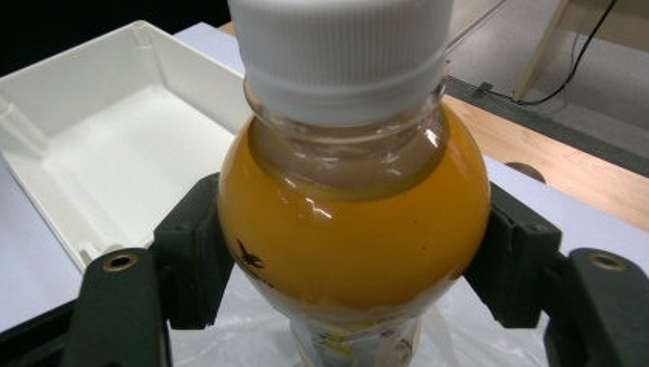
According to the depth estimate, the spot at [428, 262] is 6.6 cm from the camera.
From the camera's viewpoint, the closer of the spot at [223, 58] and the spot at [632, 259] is the spot at [632, 259].
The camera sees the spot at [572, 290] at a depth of 6.1 cm.
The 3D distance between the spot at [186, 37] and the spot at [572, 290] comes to 63.4 cm.
